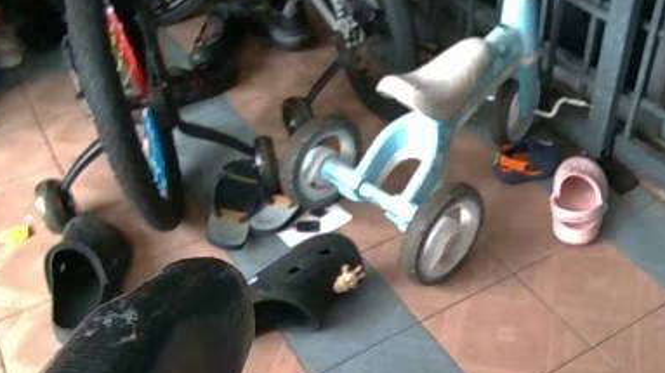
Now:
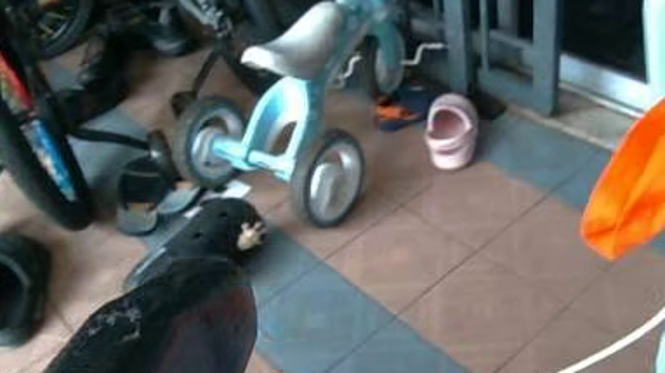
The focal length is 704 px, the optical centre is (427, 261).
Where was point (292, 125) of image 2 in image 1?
[413, 164]
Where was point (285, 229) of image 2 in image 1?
[384, 276]
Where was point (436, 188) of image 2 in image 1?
[554, 262]
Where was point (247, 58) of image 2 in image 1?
[382, 86]
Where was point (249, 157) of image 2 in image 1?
[360, 188]
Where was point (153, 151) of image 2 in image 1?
[258, 159]
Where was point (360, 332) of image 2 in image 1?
out of view
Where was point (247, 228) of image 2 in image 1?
[347, 270]
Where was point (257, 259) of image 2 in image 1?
[349, 304]
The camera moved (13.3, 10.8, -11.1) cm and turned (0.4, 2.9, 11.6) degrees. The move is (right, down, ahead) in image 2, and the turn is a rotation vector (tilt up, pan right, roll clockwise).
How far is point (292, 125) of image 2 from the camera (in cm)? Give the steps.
Match in image 1: (413, 164)
Lens distortion: small
Without the rotation = (413, 164) rotated by (-0.4, -2.9, -11.6) degrees = (359, 177)
Shift in x = 359 - 292 = 67 px
Pixels from centre = 359 - 427 = -68 px
Depth = (focal length * move right - pixels from centre * move ahead) / shift = (704 * 13.3 - (-68) * (-11.1)) / 67 = (9363.2 - 754.8) / 67 = 8608.4 / 67 = 128.5 cm
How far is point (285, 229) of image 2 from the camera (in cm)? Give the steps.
Match in image 1: (384, 276)
Lens distortion: small
Without the rotation = (384, 276) rotated by (-0.4, -2.9, -11.6) degrees = (353, 293)
Shift in x = 353 - 285 = 68 px
Pixels from centre = 353 - 427 = -74 px
Depth = (focal length * move right - pixels from centre * move ahead) / shift = (704 * 13.3 - (-74) * (-11.1)) / 68 = (9363.2 - 821.4) / 68 = 8541.8 / 68 = 125.6 cm
